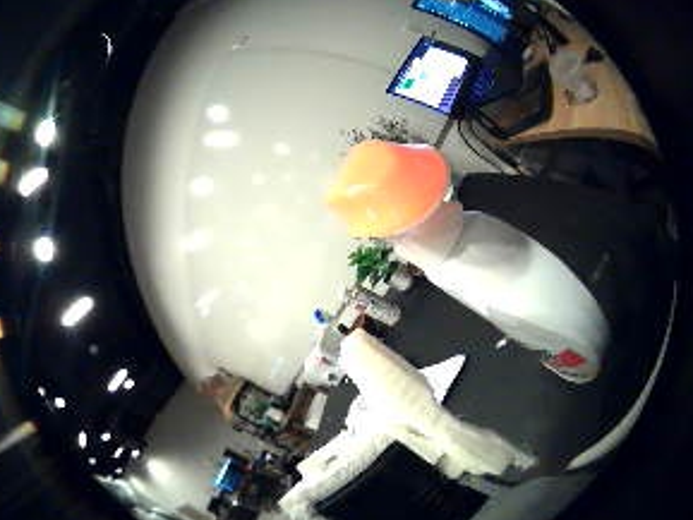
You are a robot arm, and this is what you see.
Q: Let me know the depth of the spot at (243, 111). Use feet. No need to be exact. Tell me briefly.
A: Roughly 2 feet from the viewpoint.
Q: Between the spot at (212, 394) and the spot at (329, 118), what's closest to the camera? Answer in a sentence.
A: That would be the spot at (329, 118).
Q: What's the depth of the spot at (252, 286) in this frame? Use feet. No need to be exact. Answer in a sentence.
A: It's 4 feet away.
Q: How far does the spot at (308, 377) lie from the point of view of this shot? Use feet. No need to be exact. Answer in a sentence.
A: The depth is 5 feet.
